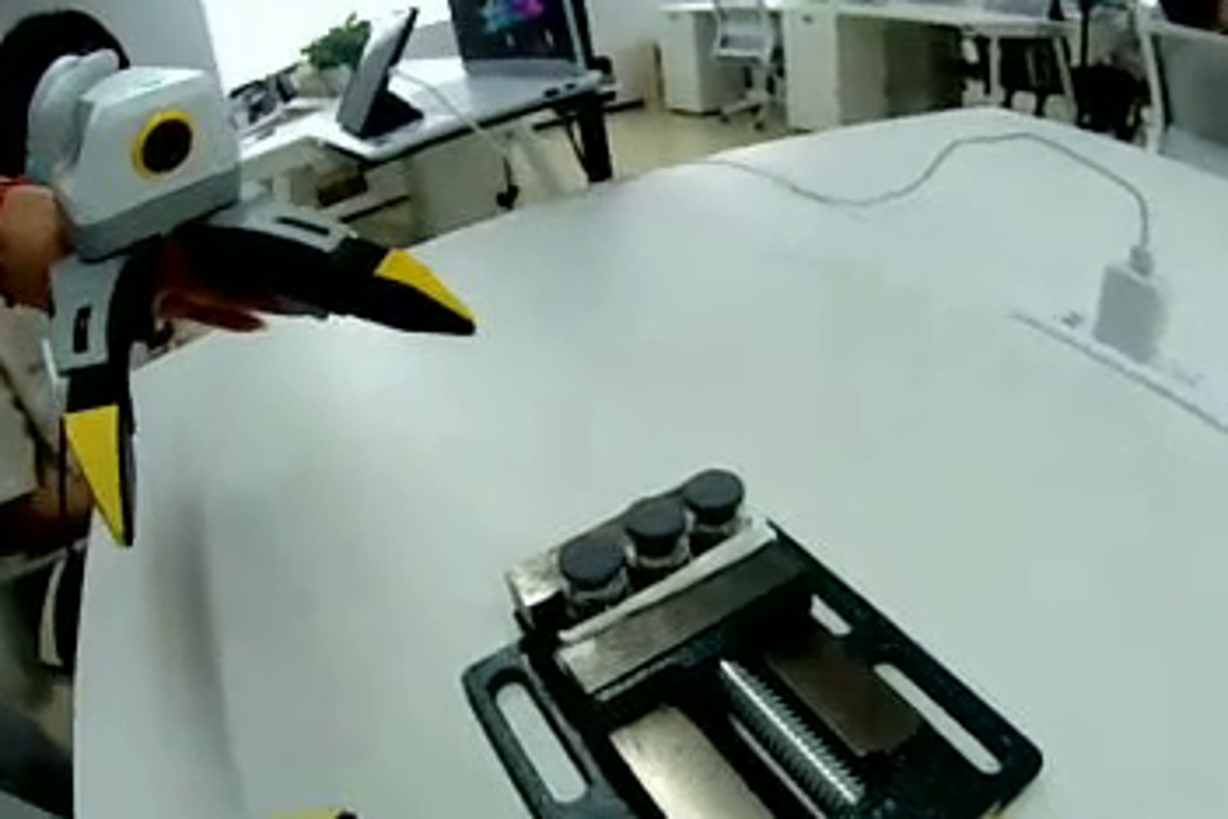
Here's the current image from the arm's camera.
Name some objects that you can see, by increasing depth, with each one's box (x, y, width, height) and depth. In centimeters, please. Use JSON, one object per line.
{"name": "black round knob", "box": [556, 532, 70, 66], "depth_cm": 21.8}
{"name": "black round knob", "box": [623, 497, 66, 63], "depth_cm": 22.0}
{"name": "black round knob", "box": [136, 116, 56, 59], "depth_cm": 22.1}
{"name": "black round knob", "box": [679, 469, 66, 59], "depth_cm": 22.7}
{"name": "white power adapter", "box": [1095, 242, 74, 122], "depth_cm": 35.8}
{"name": "white office desk", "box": [238, 60, 367, 174], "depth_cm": 65.2}
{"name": "computer monitor", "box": [336, 7, 84, 133], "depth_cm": 67.0}
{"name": "green potted plant", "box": [301, 14, 70, 80], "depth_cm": 247.8}

